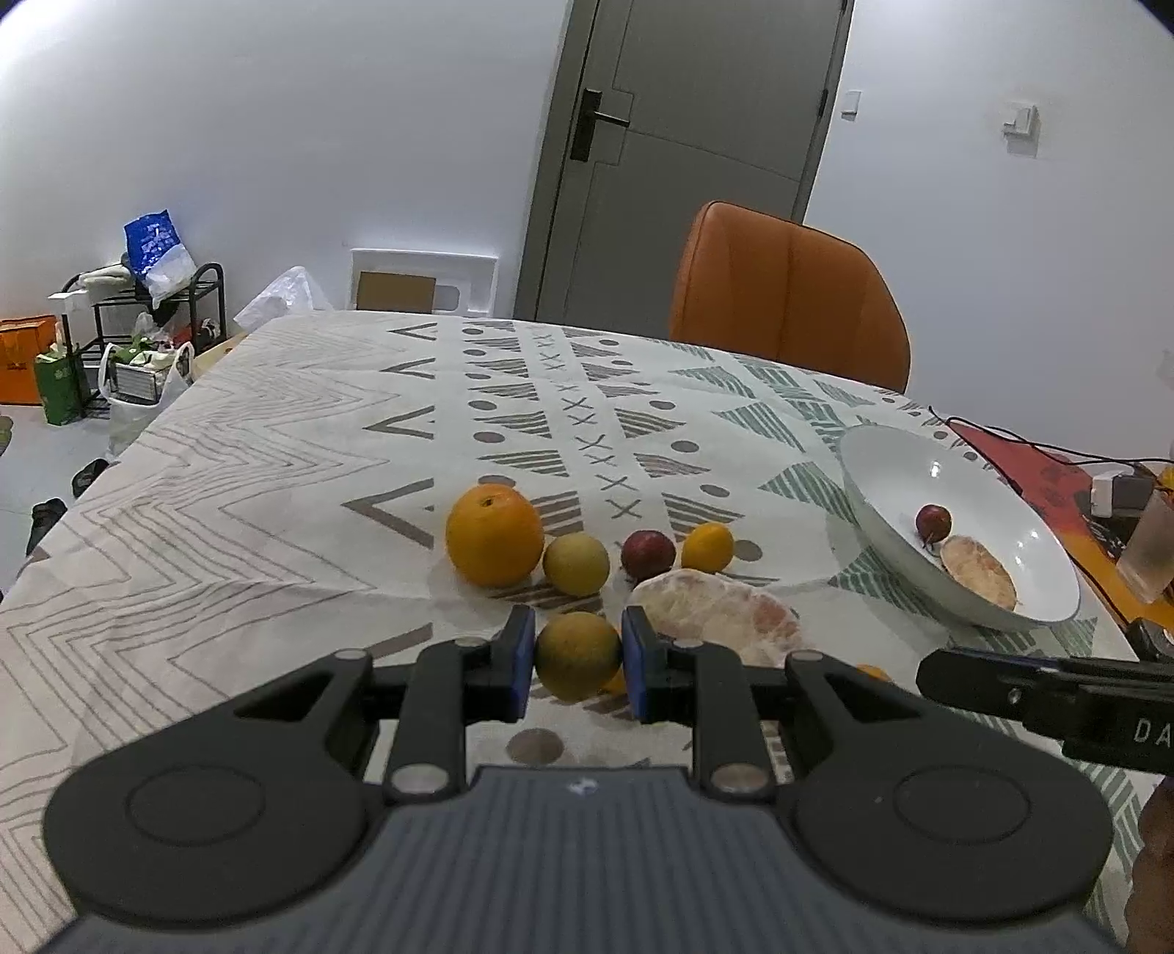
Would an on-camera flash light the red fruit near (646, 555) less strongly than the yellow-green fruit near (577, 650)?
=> Yes
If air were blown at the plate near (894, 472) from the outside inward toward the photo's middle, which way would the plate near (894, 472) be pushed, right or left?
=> Left
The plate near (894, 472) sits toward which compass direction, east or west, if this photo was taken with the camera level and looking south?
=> West
